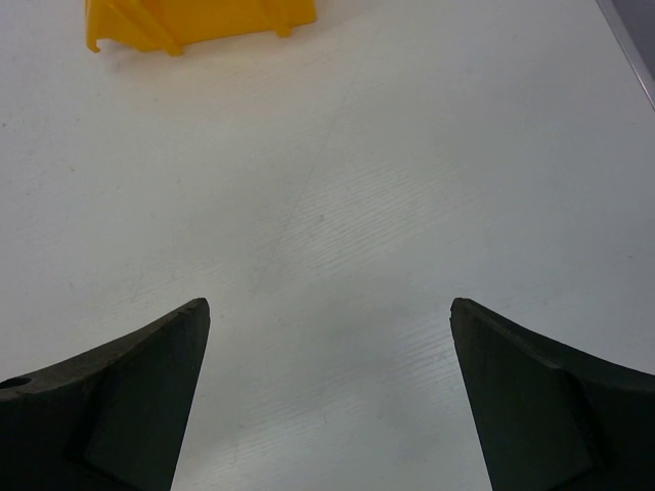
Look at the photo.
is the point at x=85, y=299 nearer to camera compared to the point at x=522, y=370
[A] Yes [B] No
B
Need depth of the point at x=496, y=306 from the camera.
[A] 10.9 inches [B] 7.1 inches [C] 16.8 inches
A
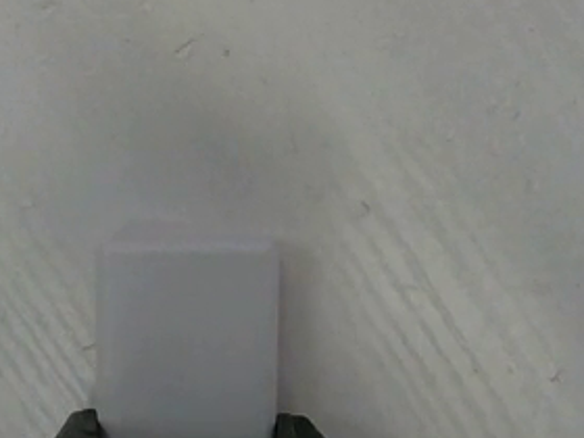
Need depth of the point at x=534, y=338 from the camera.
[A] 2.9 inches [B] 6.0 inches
B
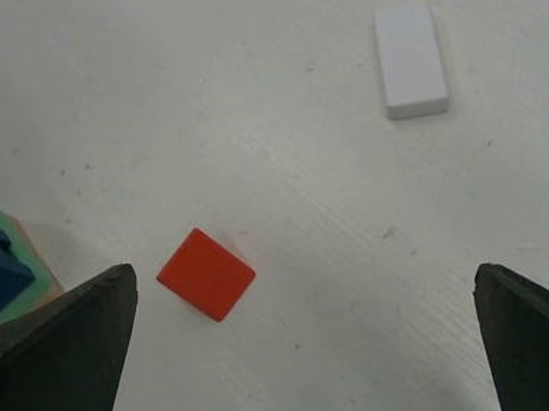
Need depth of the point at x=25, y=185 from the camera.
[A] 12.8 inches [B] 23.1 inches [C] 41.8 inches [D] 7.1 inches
A
